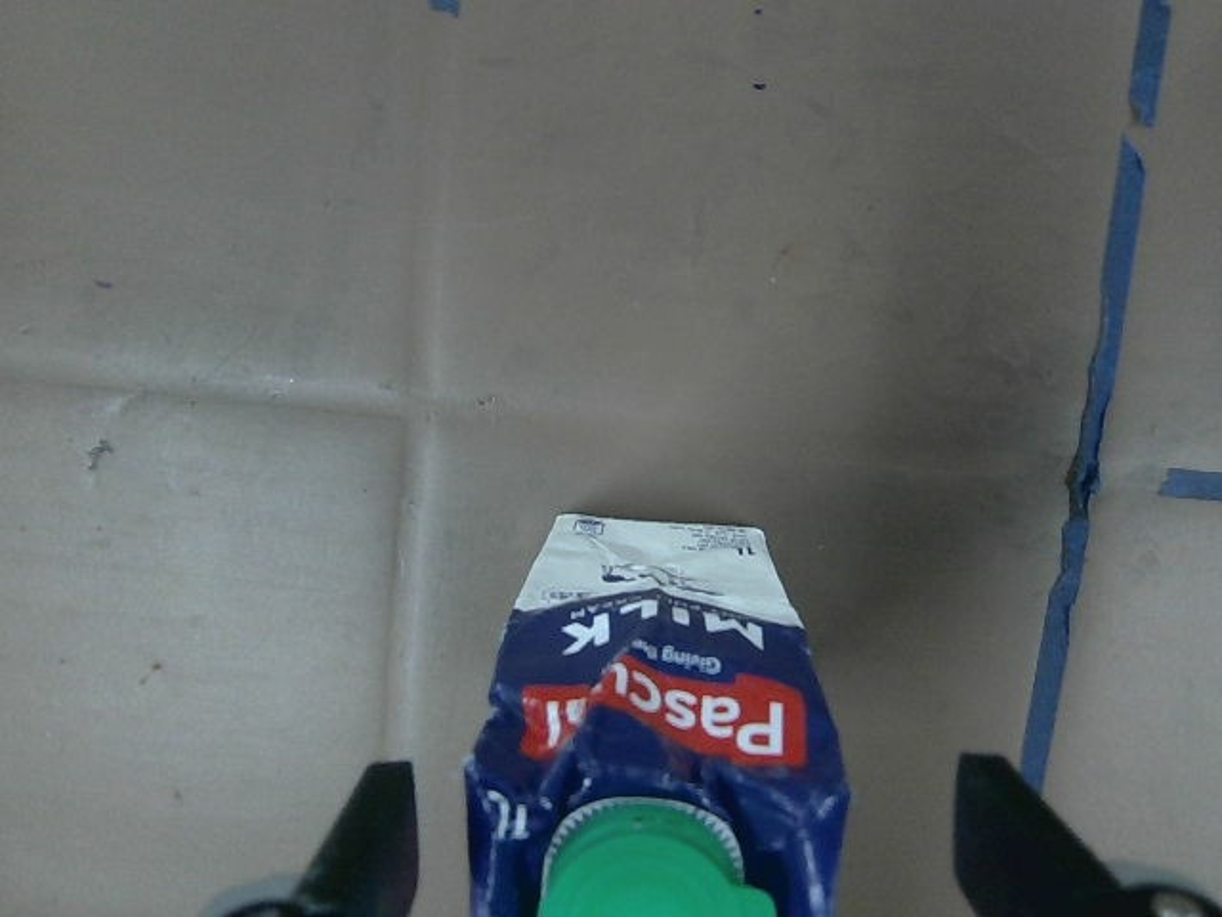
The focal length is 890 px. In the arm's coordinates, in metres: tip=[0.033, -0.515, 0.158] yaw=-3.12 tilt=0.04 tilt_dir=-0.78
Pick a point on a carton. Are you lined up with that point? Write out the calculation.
Carton: at (659, 765)
Where the gripper would land: (681, 780)
Error right in the image: about -0.004 m
Error up in the image: about 0.009 m
Image right, in the arm's axes = (cos(yaw), sin(yaw)) = (cos(-3.12), sin(-3.12)) = (-1.000, -0.022)
Image up, in the arm's axes = (-sin(yaw), cos(yaw)) = (0.022, -1.000)
Move = error right * image right + error up * image up = -0.004 * (-1.000, -0.022) + 0.009 * (0.022, -1.000) = (0.004, -0.009) m
New position = tip + move = (0.033, -0.515) + (0.004, -0.009) = (0.037, -0.524) m
Distance to move = sqrt(0.004^2 + (-0.009)^2) = 0.010 m
Lined up (within 0.02 m)? 0.010 < 0.02, so yes
